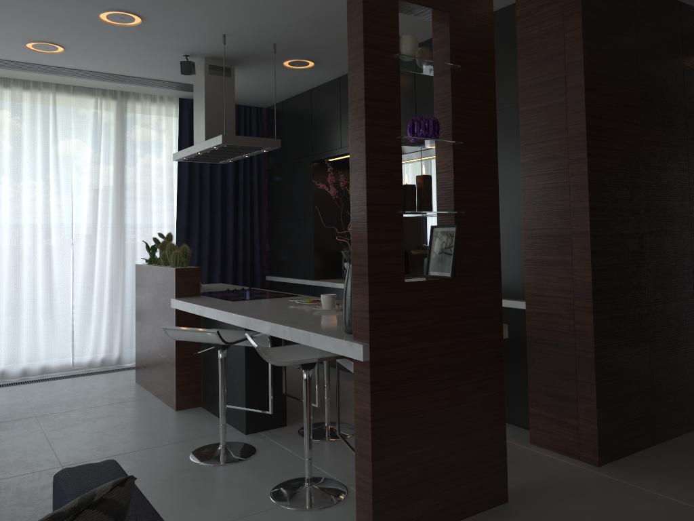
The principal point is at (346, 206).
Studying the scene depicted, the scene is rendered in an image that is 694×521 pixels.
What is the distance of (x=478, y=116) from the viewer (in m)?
2.61

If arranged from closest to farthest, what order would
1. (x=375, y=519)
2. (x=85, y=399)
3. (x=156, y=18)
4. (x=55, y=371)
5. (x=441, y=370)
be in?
(x=375, y=519)
(x=441, y=370)
(x=156, y=18)
(x=85, y=399)
(x=55, y=371)

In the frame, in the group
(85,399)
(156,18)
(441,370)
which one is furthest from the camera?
(85,399)

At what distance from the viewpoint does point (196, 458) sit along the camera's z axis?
3.15m

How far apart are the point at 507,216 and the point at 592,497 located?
158 centimetres

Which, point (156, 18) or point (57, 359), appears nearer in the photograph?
point (156, 18)

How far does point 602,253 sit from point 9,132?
15.7ft

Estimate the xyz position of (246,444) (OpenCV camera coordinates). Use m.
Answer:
(-0.56, 1.33, 3.34)

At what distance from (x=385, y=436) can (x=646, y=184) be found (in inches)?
83.1

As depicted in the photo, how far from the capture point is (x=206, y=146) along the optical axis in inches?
168

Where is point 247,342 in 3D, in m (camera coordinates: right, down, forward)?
(-0.57, 0.77, 3.42)

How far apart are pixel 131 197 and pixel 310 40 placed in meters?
2.52

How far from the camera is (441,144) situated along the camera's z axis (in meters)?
2.53

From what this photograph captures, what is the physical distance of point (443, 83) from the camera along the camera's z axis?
256 cm

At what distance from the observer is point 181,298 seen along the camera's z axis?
4083 millimetres

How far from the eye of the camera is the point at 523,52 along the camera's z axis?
3373mm

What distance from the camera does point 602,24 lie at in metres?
3.17

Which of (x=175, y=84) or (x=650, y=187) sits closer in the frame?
(x=650, y=187)

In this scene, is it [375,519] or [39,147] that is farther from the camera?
[39,147]

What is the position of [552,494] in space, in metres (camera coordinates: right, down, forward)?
(0.91, 1.28, 2.66)

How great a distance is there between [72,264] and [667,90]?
4.85m

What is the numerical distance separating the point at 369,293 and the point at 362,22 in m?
1.03

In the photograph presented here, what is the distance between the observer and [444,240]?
252 cm
